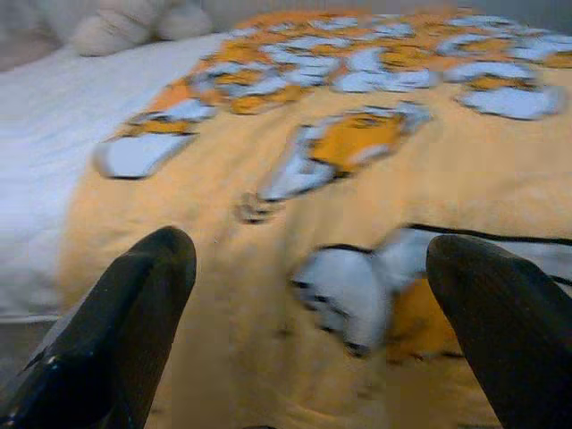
Let me know the depth of point (73, 290). (Unit: centimetres) Reply in plain English.
Answer:
The distance from the camera to point (73, 290) is 39.4 cm.
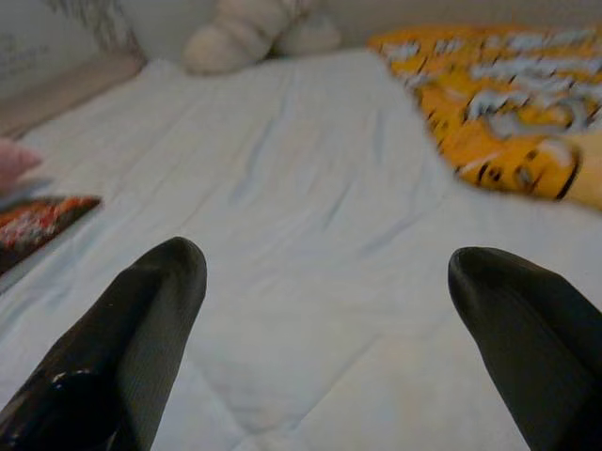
Let me know the depth of point (317, 165). (Unit: centimetres) Reply in plain English.
Answer:
The distance from the camera to point (317, 165) is 51.8 cm.
